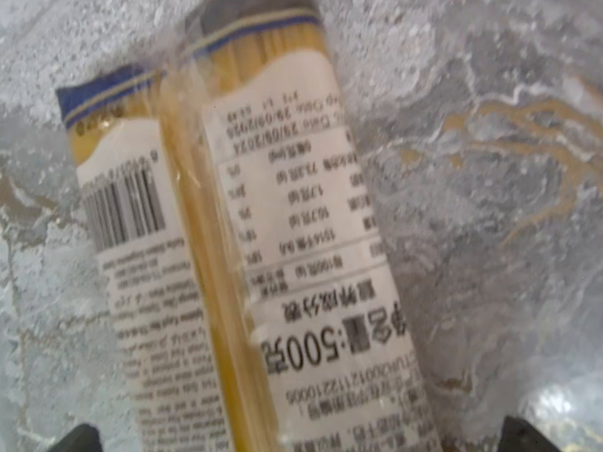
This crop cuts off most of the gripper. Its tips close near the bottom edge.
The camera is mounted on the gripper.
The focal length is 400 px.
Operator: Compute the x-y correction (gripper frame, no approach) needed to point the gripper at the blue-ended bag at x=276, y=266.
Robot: left 0.003 m, up 0.031 m
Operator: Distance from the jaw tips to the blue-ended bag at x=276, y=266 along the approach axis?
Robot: 0.024 m
